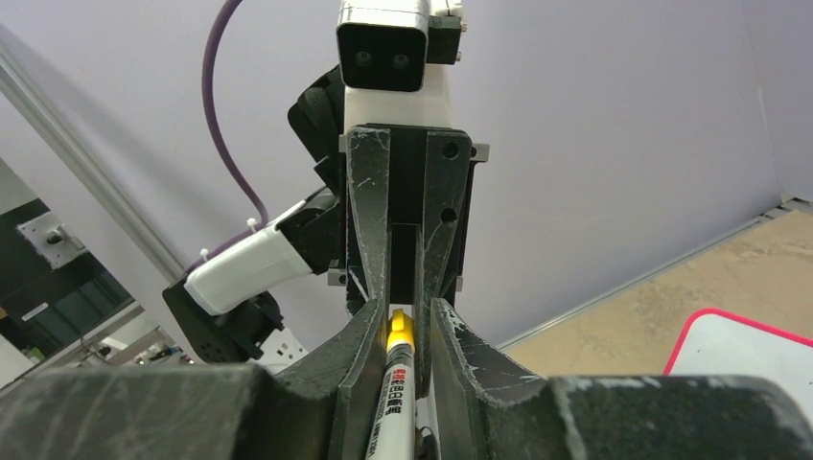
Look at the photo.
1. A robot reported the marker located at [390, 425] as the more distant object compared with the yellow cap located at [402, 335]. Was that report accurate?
No.
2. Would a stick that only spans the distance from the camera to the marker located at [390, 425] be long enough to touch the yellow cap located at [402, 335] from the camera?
No.
